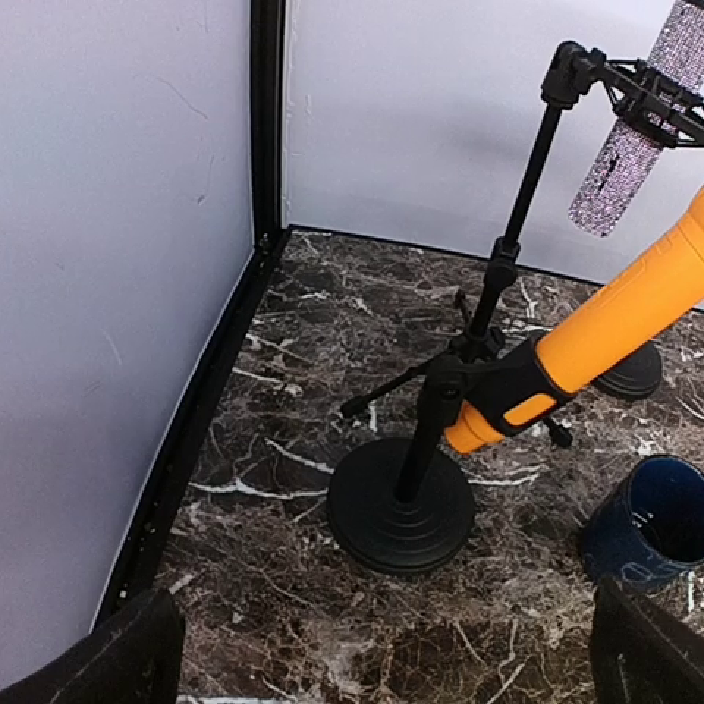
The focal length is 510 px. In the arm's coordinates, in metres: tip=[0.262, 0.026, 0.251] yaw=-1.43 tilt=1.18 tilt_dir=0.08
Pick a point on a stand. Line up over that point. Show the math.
Stand: pixel (402, 505)
Going straight down, the gripper lands at: (332, 699)
Offset right in the image ≈ 0.044 m
Offset up in the image ≈ 0.137 m
Image right, in the arm's axes = (cos(yaw), sin(yaw)) = (cos(-1.43), sin(-1.43)) = (0.140, -0.990)
Image up, in the arm's axes = (-sin(yaw), cos(yaw)) = (0.990, 0.140)
Move = offset right · image right + offset up · image up = 0.044 · (0.140, -0.990) + 0.137 · (0.990, 0.140) = (0.142, -0.024) m
New position = tip + move = (0.262, 0.026) + (0.142, -0.024) = (0.404, 0.002) m
Length of the move = √(0.142² + (-0.024)²) = 0.144 m
Already lined up (within 0.02 m)? 0.144 ≥ 0.02, so no
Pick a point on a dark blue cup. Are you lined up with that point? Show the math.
Dark blue cup: pixel (662, 524)
Going straight down, the gripper lands at: (332, 699)
Offset right in the image ≈ 0.258 m
Offset up in the image ≈ 0.114 m
Image right, in the arm's axes = (cos(yaw), sin(yaw)) = (cos(-1.43), sin(-1.43)) = (0.140, -0.990)
Image up, in the arm's axes = (-sin(yaw), cos(yaw)) = (0.990, 0.140)
Move = offset right · image right + offset up · image up = 0.258 · (0.140, -0.990) + 0.114 · (0.990, 0.140) = (0.149, -0.239) m
New position = tip + move = (0.262, 0.026) + (0.149, -0.239) = (0.411, -0.213) m
Length of the move = √(0.149² + (-0.239)²) = 0.282 m
Lined up (within 0.02 m)? 0.282 ≥ 0.02, so no
